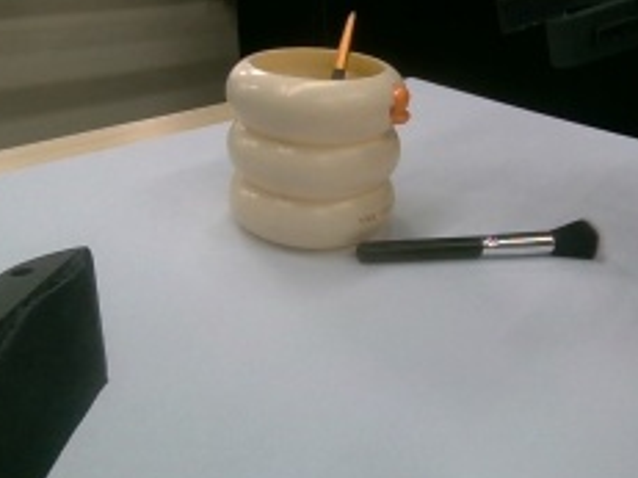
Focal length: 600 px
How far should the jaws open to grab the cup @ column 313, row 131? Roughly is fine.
about 0.10 m
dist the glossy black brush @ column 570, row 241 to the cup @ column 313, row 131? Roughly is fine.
about 0.17 m
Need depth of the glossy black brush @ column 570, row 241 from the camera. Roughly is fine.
about 0.36 m
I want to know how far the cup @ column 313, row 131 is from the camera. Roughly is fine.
about 0.31 m
